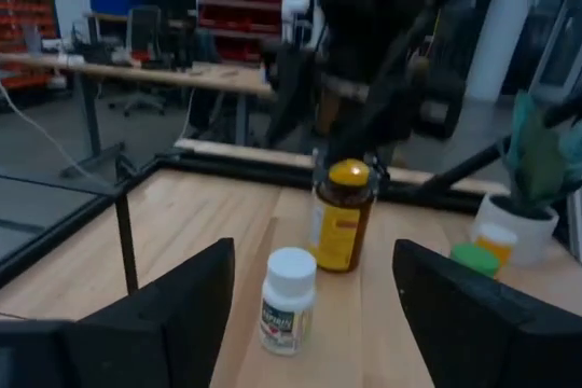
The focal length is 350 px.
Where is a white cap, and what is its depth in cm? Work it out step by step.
Position in the image: (290, 262)
Endpoints: (289, 297), (293, 247)
Apparent size = sqrt((293 - 289)^2 + (297 - 247)^2) = 50 px
Actual size: about 4.6 cm
Depth = focal length * actual size / apparent size = 350 * 4.6 / 50 = 32.2 cm
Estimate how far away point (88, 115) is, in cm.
265.5
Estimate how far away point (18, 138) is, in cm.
291.9
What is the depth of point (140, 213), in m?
0.532
